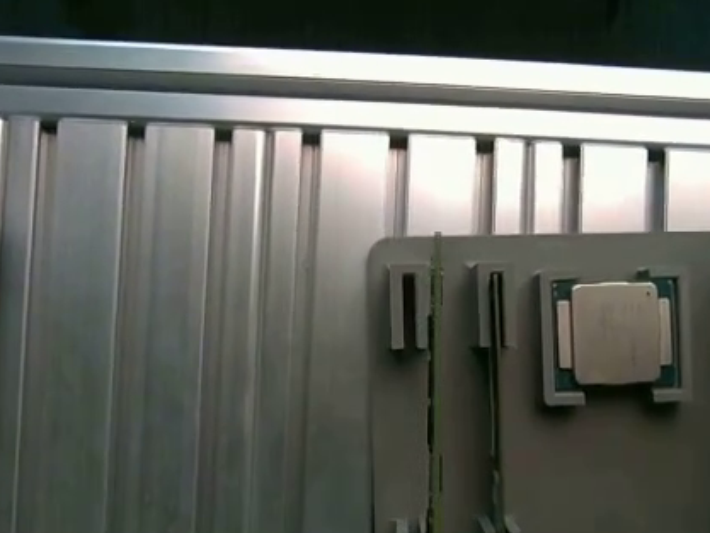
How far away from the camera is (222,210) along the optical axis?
31.3 cm

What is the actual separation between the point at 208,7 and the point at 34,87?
95.6cm

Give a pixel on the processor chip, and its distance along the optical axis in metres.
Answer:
(617, 332), 0.274 metres

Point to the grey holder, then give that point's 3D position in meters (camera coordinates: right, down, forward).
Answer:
(591, 501), at (0.104, 0.103, 0.279)

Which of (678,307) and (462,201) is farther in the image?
(462,201)

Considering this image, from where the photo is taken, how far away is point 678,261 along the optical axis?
292 mm

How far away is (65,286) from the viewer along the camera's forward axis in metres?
0.309

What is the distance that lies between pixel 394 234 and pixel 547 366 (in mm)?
90

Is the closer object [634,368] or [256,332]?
[634,368]

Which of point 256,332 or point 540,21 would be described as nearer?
point 256,332

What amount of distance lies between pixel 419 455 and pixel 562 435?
0.208 feet

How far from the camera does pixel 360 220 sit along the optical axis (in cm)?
30.7

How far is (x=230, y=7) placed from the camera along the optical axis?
119.9 cm

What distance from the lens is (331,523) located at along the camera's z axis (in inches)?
11.41

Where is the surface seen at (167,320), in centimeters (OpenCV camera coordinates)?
(-8.4, 2.5, 30.6)

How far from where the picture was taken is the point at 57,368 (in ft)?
1.000

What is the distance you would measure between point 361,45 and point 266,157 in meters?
0.932

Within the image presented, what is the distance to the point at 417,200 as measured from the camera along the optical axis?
1.008ft

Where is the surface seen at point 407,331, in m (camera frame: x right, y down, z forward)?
(0.022, 0.027, 0.278)
